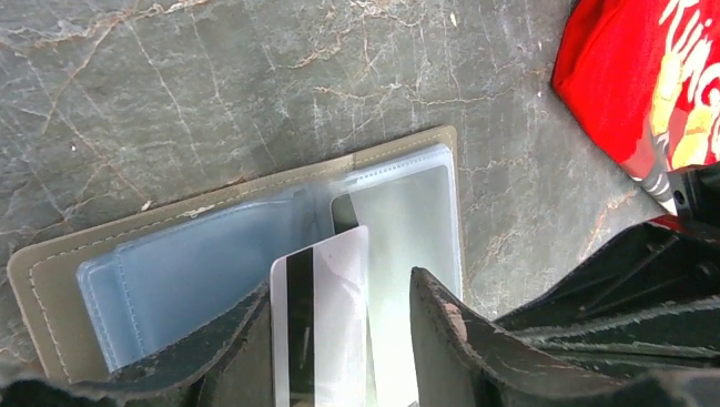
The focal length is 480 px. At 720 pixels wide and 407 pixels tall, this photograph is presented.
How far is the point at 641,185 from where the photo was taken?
0.357 m

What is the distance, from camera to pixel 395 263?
18.7 cm

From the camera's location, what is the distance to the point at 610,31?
0.831 ft

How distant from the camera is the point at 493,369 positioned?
73mm

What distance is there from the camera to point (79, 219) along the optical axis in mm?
113

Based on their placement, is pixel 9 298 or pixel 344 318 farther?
pixel 344 318

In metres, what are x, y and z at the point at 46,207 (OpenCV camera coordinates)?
(-0.072, 0.001, 0.108)

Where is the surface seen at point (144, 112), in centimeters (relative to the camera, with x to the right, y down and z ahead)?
(-5.4, -2.3, 12.1)

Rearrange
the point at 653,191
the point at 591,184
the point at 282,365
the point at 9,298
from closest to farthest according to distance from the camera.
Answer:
the point at 9,298
the point at 282,365
the point at 591,184
the point at 653,191

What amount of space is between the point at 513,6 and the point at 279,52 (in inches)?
5.31

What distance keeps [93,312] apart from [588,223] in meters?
0.294

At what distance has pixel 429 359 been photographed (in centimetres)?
10.5

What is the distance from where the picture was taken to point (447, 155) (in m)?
0.206

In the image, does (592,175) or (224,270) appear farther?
(592,175)

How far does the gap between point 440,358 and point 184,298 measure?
0.248 feet

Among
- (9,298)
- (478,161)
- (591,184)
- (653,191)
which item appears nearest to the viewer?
(9,298)

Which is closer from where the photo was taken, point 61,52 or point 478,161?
point 61,52

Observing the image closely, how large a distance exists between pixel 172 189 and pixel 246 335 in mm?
55

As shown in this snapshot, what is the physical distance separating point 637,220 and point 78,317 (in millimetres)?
392

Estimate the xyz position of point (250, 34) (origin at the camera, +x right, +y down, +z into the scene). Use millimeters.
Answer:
(-32, -48, 138)

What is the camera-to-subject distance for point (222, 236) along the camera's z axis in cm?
13.8

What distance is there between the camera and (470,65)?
0.211 metres

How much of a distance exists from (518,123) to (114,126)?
7.42 inches
